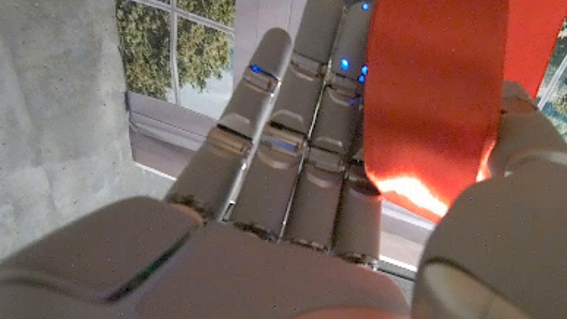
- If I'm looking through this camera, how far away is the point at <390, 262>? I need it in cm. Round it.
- About 80 centimeters.
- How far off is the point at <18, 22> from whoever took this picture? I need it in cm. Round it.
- Close to 68 centimeters.
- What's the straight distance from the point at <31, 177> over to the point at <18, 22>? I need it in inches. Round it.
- Roughly 11 inches.
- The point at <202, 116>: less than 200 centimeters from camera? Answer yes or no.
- Yes.
